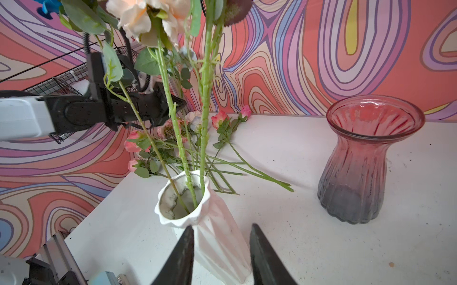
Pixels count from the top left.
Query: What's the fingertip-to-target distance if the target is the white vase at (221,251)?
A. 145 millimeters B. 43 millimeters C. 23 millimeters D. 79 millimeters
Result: A
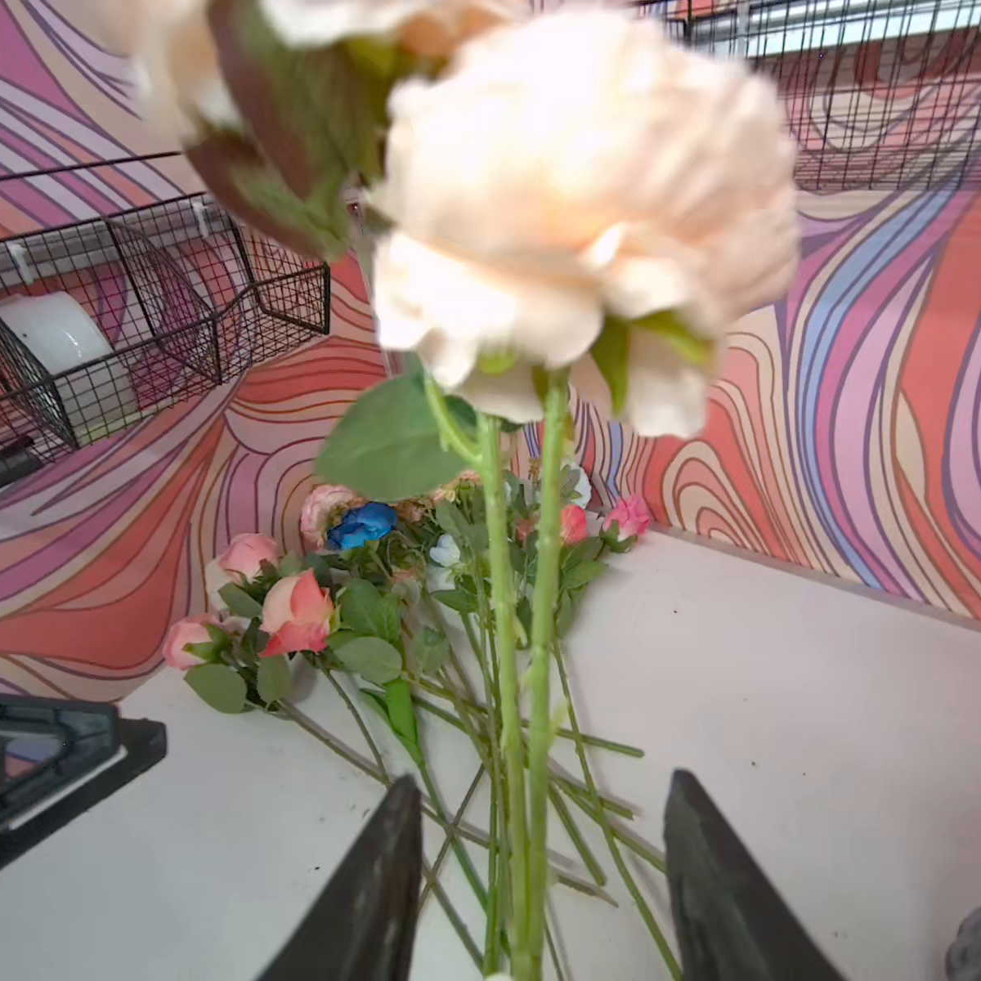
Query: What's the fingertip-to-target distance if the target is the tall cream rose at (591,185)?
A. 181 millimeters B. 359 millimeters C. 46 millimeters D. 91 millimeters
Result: D
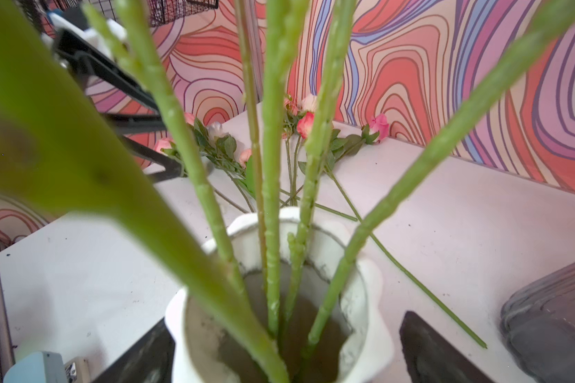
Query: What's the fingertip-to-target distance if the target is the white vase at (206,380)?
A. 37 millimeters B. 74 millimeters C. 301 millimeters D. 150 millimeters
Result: A
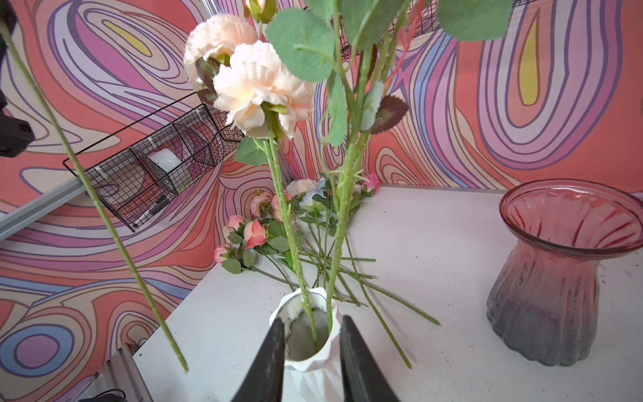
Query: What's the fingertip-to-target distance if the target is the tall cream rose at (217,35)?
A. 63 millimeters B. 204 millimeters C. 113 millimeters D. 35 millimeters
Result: B
